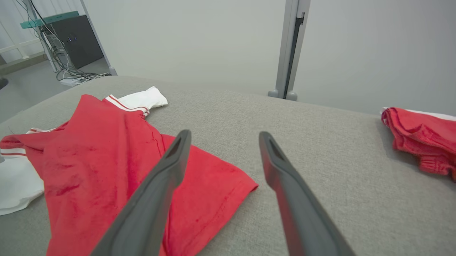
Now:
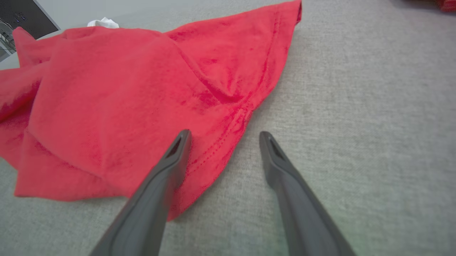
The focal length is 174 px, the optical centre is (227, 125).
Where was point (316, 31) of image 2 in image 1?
[328, 167]
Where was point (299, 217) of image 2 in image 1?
on the gripper
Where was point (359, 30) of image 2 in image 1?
[358, 175]
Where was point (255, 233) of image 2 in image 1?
out of view
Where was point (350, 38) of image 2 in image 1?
[351, 182]
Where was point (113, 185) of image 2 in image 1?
out of view
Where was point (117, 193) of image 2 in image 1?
out of view
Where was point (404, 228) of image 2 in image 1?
out of view
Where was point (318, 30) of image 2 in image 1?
[329, 167]
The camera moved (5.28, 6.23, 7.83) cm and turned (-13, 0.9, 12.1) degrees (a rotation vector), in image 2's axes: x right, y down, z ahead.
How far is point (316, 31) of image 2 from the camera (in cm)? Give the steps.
In image 1: (328, 167)
Lens distortion: small
Without the rotation = (328, 167) rotated by (13, -0.9, -12.1) degrees = (325, 106)
Parallax in y = 106 - 31 = 75 px
Pixels from centre = 106 - 125 = -19 px
Depth = (focal length · move down - pixels from centre · move ahead) / parallax = (174 · 6.23 - (-19) · 7.83) / 75 = (1084.02 - (-148.77)) / 75 = 1232.79 / 75 = 16.4 cm
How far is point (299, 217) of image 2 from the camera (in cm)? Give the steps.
In image 1: it moves with the camera, so can't triangulate
Depth by eye ≈ 6.0 cm
